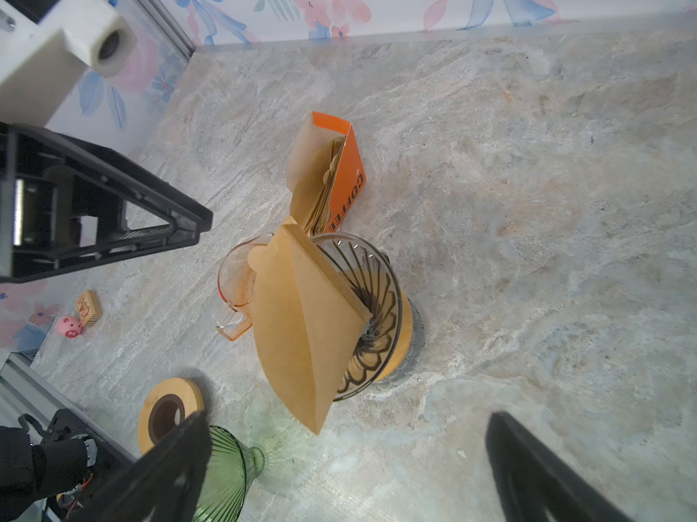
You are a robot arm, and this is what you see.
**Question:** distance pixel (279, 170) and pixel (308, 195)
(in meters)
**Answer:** Taking depth into account, pixel (279, 170) and pixel (308, 195) are 0.157 m apart.

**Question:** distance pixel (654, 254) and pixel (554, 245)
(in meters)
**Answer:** Taking depth into account, pixel (654, 254) and pixel (554, 245) are 0.087 m apart.

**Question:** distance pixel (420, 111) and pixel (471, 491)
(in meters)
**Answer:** Taking depth into account, pixel (420, 111) and pixel (471, 491) are 0.453 m apart.

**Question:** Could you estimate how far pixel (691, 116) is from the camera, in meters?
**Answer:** The camera is separated from pixel (691, 116) by 0.325 m.

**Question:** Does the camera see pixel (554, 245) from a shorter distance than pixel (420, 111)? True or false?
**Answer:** true

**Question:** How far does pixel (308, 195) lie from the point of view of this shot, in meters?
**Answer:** The distance from the camera to pixel (308, 195) comes out to 0.371 m.

